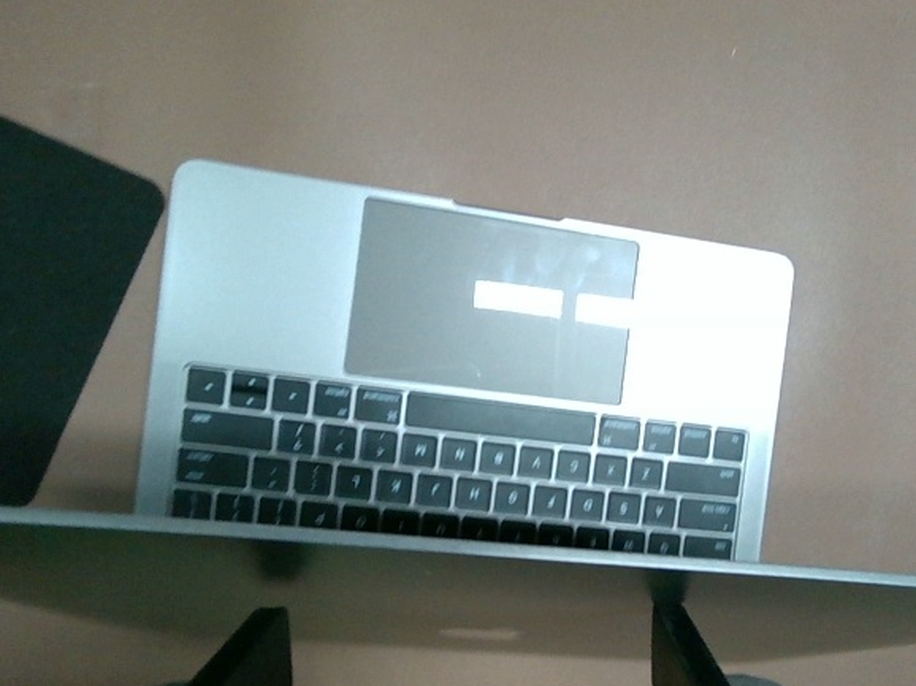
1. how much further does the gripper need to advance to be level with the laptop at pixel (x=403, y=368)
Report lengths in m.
0.130
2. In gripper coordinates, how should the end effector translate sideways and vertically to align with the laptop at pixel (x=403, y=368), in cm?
4.1 to the left and 6.0 up
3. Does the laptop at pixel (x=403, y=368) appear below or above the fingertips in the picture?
above
